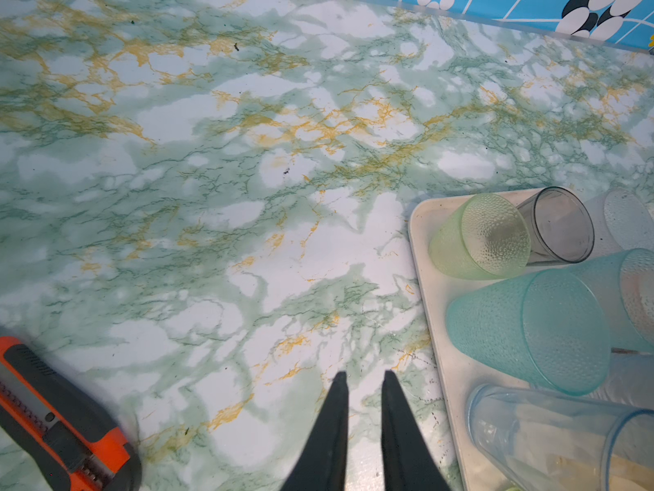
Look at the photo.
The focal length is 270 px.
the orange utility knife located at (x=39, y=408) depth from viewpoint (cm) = 23
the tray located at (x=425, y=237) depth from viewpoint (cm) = 30
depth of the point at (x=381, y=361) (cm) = 27
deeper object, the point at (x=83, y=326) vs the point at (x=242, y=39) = point at (x=242, y=39)
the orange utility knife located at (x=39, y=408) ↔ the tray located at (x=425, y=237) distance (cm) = 33
